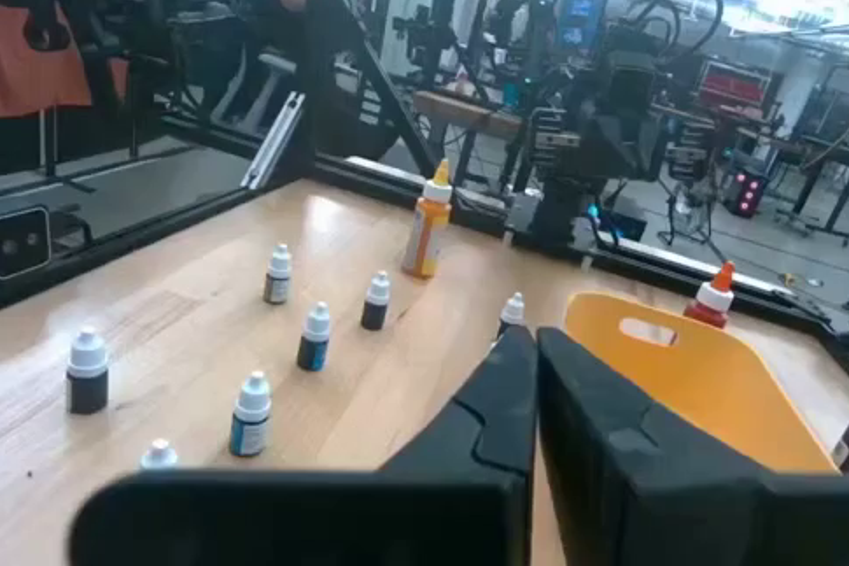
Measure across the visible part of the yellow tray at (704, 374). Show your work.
Physical size ~ 18.2 cm
Edge pixels: (574, 296), (816, 441)
Size in the image = sqrt((816 - 574)**2 + (441 - 296)**2) = 282 px
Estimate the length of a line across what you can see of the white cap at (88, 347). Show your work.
Physical size ~ 2.6 cm
Edge pixels: (88, 326), (88, 377)
Size in the image = 377 - 326 = 51 px
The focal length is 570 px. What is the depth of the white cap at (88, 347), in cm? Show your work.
Depth = focal length * physical size / size in the image = 570 * 2.6 / 51 = 29.1 cm
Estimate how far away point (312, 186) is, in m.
0.757
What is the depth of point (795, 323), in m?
0.742
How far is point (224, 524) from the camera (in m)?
0.036
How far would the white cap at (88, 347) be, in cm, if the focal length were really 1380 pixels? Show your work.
Depth = focal length * physical size / size in the image = 1380 * 2.6 / 51 = 70.4 cm
